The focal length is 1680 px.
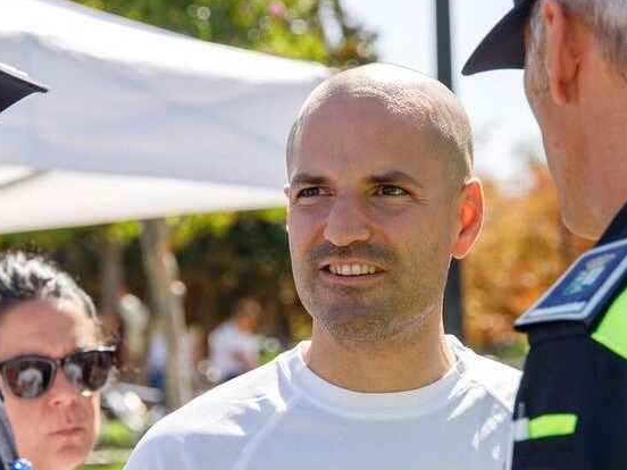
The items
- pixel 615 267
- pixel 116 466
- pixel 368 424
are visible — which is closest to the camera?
pixel 615 267

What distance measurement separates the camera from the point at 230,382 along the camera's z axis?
113 inches

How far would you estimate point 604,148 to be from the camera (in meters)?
1.84

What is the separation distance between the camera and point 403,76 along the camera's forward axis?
293cm

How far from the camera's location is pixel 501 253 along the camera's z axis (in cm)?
2663

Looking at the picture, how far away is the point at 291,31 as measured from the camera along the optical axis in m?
18.5

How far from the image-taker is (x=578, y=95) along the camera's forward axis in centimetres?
187

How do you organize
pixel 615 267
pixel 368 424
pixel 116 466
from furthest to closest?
pixel 116 466, pixel 368 424, pixel 615 267

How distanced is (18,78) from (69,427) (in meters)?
1.65

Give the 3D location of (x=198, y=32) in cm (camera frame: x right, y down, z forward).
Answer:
(-114, -200, 1682)

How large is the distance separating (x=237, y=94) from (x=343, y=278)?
2.46m

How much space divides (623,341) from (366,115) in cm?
130

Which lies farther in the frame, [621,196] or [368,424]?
[368,424]

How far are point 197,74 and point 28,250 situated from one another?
1279mm

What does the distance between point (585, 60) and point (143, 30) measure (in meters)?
3.85

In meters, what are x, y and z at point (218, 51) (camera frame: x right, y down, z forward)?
(-0.31, -0.59, 5.51)

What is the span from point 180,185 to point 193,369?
76.4 ft

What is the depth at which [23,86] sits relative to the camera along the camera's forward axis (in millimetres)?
2059

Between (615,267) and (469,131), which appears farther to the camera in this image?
(469,131)

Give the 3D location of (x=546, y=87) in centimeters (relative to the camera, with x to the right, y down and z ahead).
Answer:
(26, -16, 190)

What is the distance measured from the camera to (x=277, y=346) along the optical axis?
85.5ft

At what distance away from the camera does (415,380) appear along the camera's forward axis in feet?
9.09
